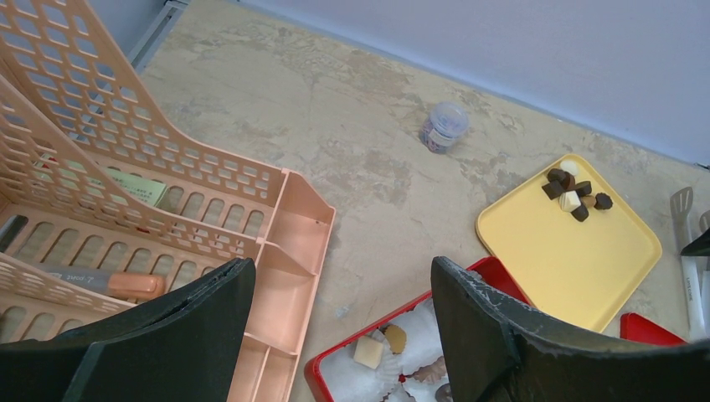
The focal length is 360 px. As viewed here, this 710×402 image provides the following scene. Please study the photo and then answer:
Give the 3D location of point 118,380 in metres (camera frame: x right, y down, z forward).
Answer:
(-0.043, 0.031, 0.063)

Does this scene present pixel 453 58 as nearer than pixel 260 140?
No

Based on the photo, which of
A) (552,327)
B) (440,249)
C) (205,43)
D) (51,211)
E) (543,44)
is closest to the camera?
(552,327)

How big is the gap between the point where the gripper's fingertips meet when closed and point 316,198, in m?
0.259

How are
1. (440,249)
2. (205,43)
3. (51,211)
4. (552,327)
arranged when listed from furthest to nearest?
1. (205,43)
2. (440,249)
3. (51,211)
4. (552,327)

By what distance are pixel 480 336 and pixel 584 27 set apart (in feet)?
2.209

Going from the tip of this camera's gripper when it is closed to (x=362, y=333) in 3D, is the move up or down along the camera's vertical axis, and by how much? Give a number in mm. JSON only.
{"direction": "down", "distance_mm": 102}

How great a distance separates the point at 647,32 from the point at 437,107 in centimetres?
37.3

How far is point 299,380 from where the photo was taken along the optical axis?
0.359 m

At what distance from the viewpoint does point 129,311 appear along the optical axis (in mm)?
89

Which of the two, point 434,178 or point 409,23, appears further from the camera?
point 409,23

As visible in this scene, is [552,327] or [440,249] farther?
[440,249]

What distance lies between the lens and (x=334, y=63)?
593 mm

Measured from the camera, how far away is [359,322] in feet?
1.324

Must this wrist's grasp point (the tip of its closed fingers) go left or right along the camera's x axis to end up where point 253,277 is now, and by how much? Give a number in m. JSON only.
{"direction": "left", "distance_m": 0.036}

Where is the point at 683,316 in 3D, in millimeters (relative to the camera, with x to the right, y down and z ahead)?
(498, 172, 548)

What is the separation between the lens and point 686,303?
56.1cm

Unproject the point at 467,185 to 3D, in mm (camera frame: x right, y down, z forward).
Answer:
(163, -29, 547)

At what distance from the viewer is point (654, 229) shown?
0.625 metres

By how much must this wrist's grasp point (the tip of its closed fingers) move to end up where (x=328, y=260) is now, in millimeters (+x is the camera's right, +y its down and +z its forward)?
(-30, 42, 279)

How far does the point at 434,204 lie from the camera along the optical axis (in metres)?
0.511

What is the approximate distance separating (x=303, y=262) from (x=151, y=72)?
335 mm

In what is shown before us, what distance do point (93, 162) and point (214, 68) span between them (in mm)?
299

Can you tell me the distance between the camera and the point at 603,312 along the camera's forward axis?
1.653 feet

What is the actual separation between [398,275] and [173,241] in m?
0.256

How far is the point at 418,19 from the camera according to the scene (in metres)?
0.607

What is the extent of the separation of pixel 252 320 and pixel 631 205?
669mm
